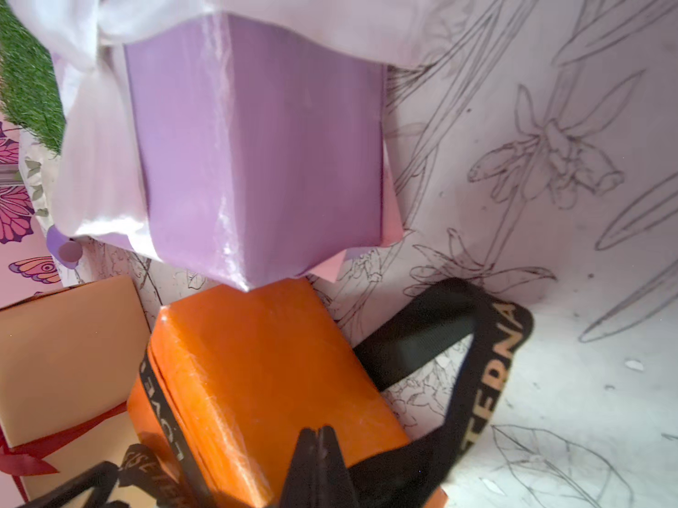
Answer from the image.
does the tied red ribbon bow fall within 21 cm of gripper tips
Write 1 for yes and 0 for no.
Answer:
0
does the orange box at (259, 372) fall within 2 cm of gripper tips
Write 1 for yes and 0 for no.
Answer:
0
